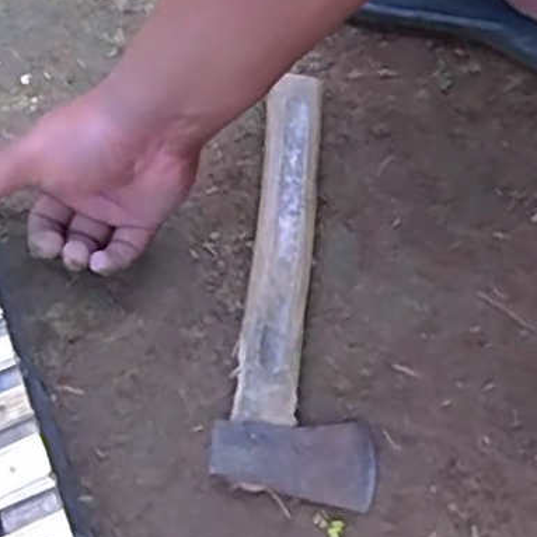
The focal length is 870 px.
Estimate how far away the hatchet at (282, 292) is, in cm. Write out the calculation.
Edge pixels: (316, 78), (247, 489)
Actual span ≈ 25.4 cm
Span in the image = √((316 − 247)² + (489 − 78)²) = 417 px
Distance = focal length × actual span / span in the image = 870 × 25.4 / 417 = 53.0 cm
